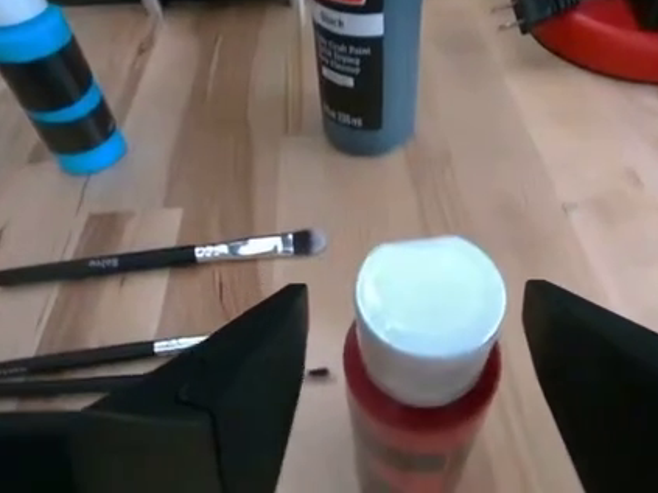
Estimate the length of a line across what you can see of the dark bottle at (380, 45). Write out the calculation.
Physical size: about 4.7 cm
Edge pixels: (315, 45), (419, 45)
Size in pixels = 419 - 315 = 104 px
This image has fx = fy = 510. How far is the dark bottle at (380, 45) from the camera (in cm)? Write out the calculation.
Depth = focal length * physical size / size in pixels = 510 * 4.7 / 104 = 23.0 cm
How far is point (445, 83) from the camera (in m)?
0.306
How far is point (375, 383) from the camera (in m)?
0.098
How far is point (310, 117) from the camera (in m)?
0.285
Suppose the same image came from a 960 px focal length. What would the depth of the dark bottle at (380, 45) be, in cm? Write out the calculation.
Depth = focal length * physical size / size in pixels = 960 * 4.7 / 104 = 43.4 cm
